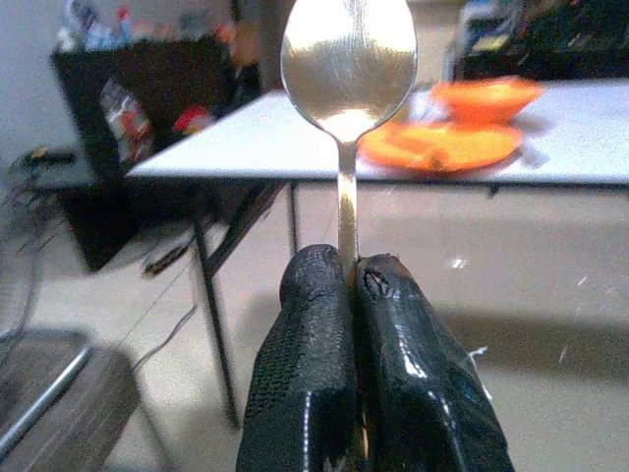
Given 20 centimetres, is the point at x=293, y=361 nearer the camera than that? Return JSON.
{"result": true}
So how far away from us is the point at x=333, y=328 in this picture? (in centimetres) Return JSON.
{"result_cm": 6.7}
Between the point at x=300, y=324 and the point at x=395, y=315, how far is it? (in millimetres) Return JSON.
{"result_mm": 16}
